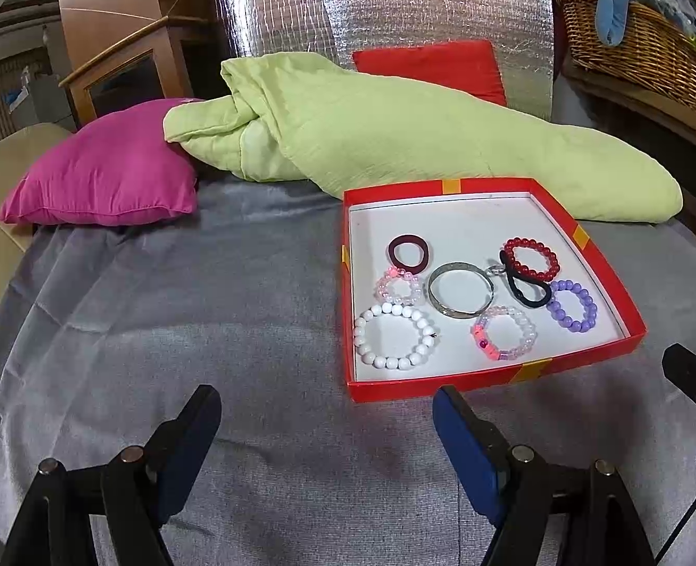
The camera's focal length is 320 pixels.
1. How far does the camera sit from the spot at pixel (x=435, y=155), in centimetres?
37.1 centimetres
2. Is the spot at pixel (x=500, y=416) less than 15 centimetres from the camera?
Nope
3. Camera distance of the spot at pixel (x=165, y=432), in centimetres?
6.9 centimetres
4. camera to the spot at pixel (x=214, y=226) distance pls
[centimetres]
46.5 centimetres
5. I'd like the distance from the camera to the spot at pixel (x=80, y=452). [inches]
7.0 inches
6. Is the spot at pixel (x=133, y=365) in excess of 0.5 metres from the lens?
Nope
